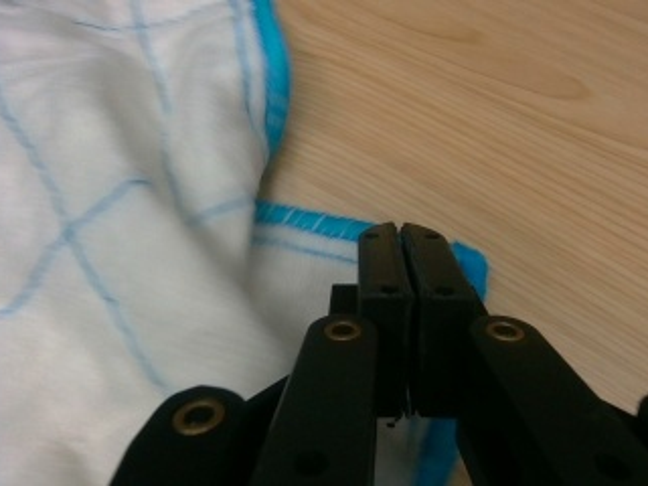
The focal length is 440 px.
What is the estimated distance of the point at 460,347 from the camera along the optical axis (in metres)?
0.07

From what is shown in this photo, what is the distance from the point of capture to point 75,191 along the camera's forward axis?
0.343 ft

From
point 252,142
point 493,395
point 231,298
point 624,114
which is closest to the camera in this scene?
point 493,395

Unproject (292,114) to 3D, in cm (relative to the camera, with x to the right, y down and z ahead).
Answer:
(-1.0, -4.1, 13.9)

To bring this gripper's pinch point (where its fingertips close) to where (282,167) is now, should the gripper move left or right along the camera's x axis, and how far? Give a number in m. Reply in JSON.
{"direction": "left", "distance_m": 0.028}

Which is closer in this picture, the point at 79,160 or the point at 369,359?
the point at 369,359

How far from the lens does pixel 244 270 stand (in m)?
0.10

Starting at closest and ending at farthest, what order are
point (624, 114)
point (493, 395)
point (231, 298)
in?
point (493, 395) < point (231, 298) < point (624, 114)

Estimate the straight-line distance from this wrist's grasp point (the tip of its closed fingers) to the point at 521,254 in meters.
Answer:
0.04

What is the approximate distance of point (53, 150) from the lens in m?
0.11

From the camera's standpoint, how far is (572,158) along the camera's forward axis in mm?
132

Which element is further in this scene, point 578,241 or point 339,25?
point 339,25

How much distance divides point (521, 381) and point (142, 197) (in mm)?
86

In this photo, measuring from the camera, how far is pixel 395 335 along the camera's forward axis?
75 millimetres

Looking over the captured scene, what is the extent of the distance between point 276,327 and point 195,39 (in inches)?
3.88

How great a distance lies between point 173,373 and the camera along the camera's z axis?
0.09m

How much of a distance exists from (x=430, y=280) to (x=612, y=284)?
0.07 meters

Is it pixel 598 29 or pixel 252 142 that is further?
pixel 598 29

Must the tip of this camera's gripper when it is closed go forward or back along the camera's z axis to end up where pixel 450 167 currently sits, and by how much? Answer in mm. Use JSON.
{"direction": "forward", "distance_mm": 19}

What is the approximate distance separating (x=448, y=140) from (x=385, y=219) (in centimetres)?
3.5

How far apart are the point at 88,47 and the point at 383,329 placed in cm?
13.0

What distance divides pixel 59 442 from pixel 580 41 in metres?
0.19

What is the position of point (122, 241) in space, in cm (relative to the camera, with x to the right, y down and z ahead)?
(-4.3, 0.0, 9.8)

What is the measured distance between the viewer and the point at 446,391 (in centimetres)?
7.5

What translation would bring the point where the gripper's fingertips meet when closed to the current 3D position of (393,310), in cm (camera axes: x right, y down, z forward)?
(-0.5, 0.5, -3.7)

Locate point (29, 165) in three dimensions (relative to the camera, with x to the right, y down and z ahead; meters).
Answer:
(-0.071, -0.019, 0.110)

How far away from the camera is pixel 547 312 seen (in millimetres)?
110
